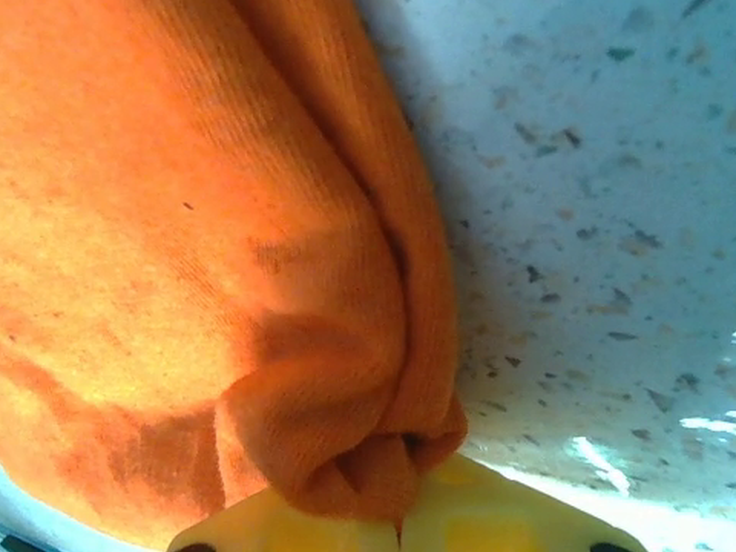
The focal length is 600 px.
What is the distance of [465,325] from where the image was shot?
0.075m

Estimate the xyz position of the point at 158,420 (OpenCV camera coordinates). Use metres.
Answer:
(-0.044, 0.030, 0.128)

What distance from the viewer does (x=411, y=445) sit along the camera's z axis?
0.081 metres

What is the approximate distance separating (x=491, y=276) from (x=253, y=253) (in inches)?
1.14

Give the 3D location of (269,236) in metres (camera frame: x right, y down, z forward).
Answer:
(-0.012, -0.005, 0.071)

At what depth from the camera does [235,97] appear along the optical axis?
0.196 ft

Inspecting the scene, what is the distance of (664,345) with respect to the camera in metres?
0.062

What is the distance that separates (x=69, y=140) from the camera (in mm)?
80

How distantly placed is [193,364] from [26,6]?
0.194 feet

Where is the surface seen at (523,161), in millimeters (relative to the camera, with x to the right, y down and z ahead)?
(15, -11, 55)

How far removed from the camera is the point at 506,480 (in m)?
0.077

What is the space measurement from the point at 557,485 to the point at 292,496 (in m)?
0.041

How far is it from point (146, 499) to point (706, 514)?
120mm

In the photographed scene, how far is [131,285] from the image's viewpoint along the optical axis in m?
0.097

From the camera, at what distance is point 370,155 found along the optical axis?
0.061 meters

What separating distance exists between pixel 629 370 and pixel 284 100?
0.048 m

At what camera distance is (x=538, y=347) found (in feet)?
0.234

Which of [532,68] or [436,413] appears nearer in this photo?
[532,68]

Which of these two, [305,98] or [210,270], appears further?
[210,270]

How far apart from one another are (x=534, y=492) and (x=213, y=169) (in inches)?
2.15

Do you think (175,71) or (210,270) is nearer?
(175,71)
